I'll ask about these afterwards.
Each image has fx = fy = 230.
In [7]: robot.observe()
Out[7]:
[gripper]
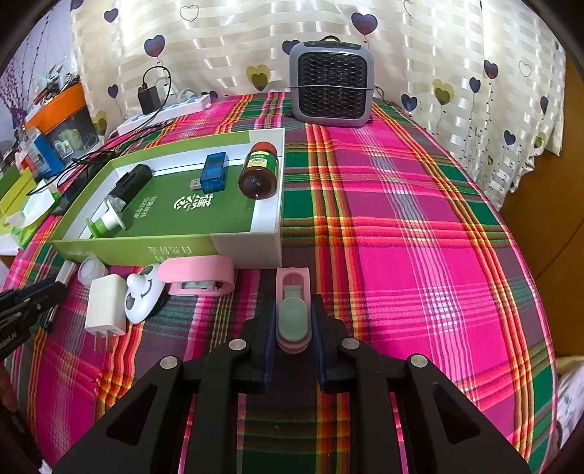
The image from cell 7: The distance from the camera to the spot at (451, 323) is four inches.
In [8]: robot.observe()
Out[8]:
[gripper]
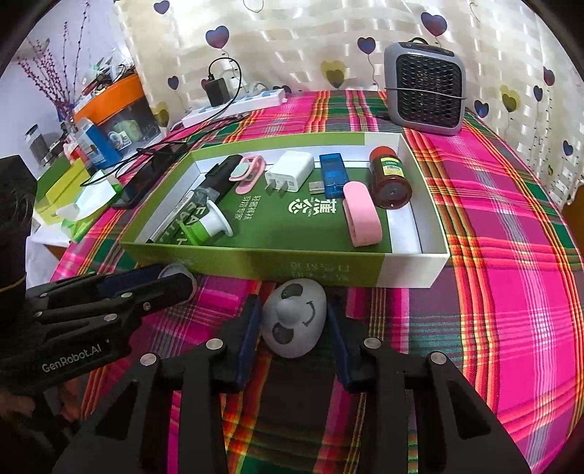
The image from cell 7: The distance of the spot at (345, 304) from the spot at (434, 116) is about twenty-five inches.
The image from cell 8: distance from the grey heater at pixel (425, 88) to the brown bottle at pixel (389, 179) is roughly eight inches
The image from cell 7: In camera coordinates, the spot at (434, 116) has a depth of eighteen inches.
